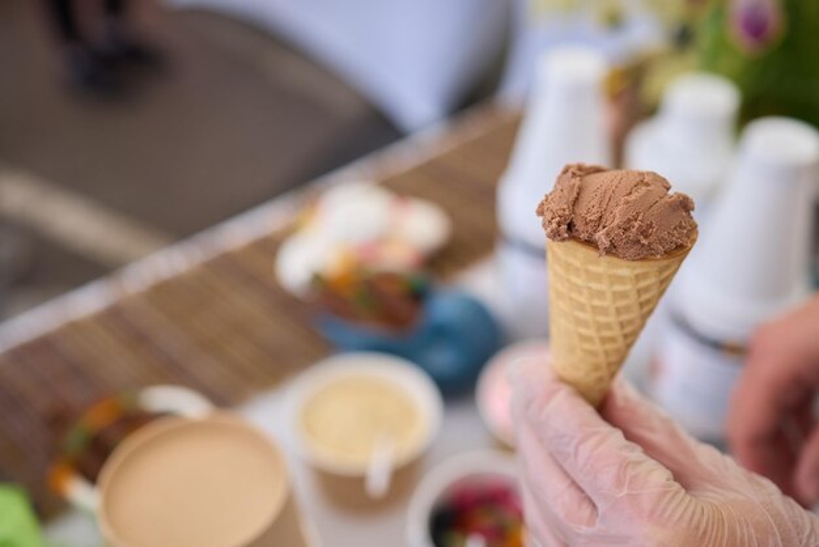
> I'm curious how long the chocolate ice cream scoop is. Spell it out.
five centimetres
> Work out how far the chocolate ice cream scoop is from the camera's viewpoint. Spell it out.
forty-two centimetres
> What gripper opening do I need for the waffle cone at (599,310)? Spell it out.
five centimetres
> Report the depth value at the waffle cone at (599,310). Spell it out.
forty-four centimetres
